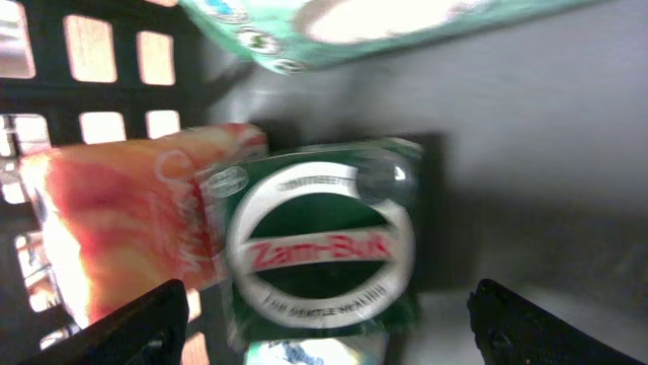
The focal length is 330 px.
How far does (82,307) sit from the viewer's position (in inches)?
3.65

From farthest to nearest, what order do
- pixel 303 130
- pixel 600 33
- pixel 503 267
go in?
pixel 303 130 → pixel 503 267 → pixel 600 33

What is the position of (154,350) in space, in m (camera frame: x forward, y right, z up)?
(0.085, -0.045, -0.043)

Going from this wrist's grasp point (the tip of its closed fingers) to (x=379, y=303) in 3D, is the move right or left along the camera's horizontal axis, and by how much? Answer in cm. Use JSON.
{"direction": "right", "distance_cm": 1.9}

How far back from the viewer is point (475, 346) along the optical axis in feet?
0.39

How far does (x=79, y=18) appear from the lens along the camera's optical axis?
0.11 meters

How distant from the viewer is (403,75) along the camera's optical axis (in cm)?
11.1

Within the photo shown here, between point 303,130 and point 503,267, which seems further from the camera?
point 303,130

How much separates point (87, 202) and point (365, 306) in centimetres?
8.9

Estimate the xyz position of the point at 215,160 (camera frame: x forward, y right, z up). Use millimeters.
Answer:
(122, -41, 8)

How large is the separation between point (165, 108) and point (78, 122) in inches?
1.32

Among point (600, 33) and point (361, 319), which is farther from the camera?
point (361, 319)

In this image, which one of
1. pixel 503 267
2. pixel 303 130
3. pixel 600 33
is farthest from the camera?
pixel 303 130

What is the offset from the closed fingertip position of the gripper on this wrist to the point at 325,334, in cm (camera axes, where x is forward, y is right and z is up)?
(1.9, 0.1, -1.9)

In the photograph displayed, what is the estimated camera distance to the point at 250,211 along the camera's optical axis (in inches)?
4.39

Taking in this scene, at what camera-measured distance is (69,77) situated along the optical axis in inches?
4.27

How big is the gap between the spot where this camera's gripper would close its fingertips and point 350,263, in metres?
0.02

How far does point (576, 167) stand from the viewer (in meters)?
0.10

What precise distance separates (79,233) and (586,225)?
14.5 centimetres

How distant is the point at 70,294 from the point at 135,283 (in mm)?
20

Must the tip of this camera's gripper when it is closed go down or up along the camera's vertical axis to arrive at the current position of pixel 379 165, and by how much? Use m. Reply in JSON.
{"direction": "up", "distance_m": 0.039}

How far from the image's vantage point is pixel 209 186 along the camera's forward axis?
115mm

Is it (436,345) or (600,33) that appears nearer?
(600,33)

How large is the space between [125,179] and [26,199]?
0.04 metres

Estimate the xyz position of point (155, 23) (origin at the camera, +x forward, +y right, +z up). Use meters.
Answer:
(0.127, -0.067, 0.062)

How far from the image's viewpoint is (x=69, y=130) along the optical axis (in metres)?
0.11

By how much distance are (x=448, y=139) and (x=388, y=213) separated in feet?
0.10
